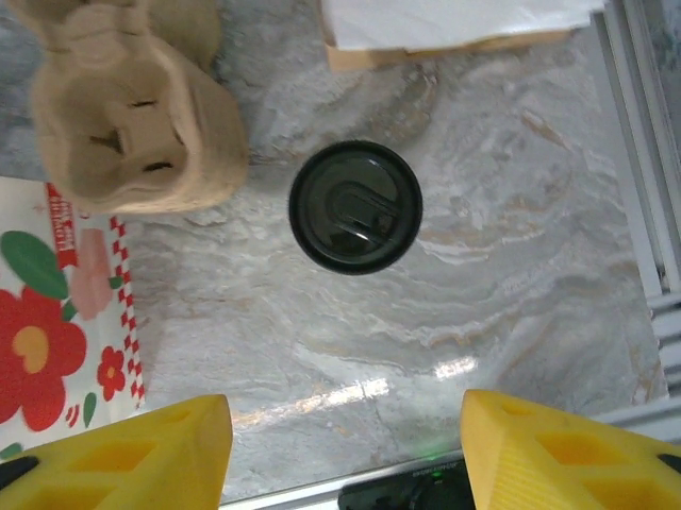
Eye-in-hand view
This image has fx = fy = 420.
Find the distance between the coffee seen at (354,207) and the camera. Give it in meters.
The depth is 0.26 m.
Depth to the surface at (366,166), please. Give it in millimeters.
260 mm or so.
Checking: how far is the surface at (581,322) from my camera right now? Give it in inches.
15 in from the camera.
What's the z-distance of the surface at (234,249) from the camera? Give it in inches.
Around 16 in.
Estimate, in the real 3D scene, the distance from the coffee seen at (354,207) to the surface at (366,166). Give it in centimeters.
Roughly 3 cm.
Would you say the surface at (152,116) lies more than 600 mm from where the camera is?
No
